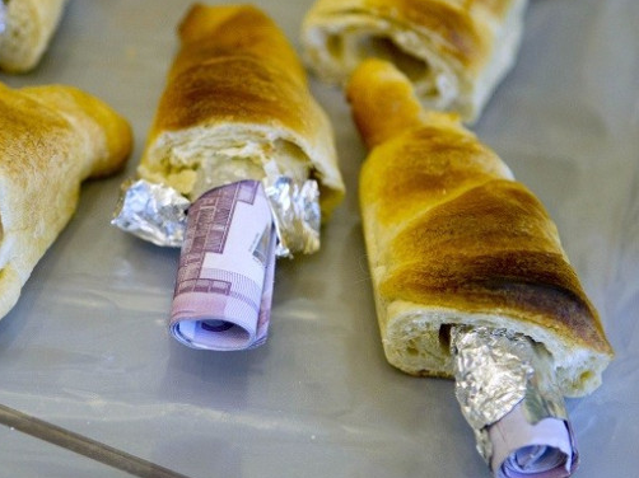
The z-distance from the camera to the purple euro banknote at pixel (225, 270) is 36.5 cm.
